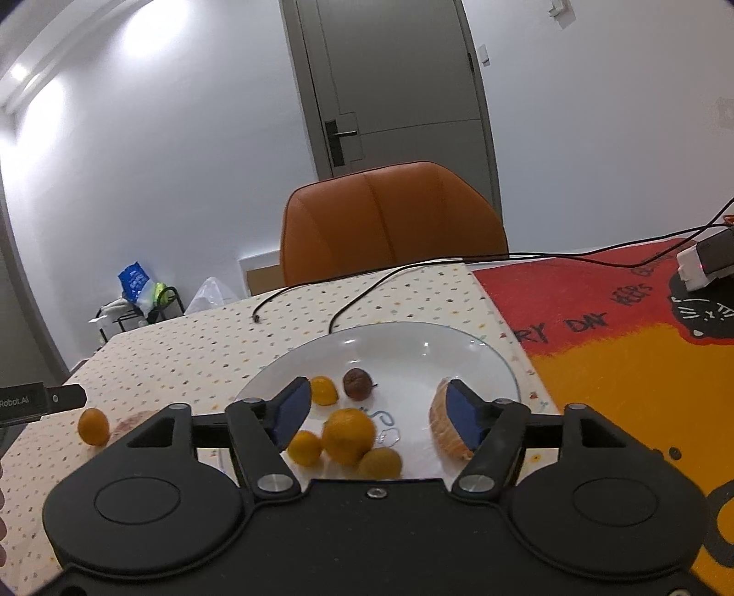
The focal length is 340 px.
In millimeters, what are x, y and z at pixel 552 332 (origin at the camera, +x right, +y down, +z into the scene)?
(176, 29, 313)

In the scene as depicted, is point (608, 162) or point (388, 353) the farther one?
point (608, 162)

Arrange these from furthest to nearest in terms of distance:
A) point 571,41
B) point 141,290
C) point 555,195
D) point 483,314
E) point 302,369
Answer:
point 141,290, point 555,195, point 571,41, point 483,314, point 302,369

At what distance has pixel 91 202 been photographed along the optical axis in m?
1.541

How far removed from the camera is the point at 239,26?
3.999ft

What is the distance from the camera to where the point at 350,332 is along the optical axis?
312mm

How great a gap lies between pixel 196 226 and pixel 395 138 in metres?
1.140

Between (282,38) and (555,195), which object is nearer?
(555,195)

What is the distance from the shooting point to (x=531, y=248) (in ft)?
4.553

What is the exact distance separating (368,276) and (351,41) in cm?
144.4

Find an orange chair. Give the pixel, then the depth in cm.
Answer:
(390, 220), 70.8 cm

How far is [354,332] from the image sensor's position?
31.1 centimetres

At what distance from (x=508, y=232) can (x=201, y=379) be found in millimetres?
1587

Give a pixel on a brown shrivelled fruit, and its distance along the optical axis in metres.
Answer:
[358, 383], 0.265 metres

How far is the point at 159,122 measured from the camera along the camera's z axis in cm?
140.0

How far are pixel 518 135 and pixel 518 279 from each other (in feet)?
3.624

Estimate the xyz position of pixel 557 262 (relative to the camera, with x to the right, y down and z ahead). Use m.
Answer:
(0.263, -0.061, 0.452)

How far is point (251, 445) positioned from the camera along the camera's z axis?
69 mm

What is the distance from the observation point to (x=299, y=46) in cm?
129.5
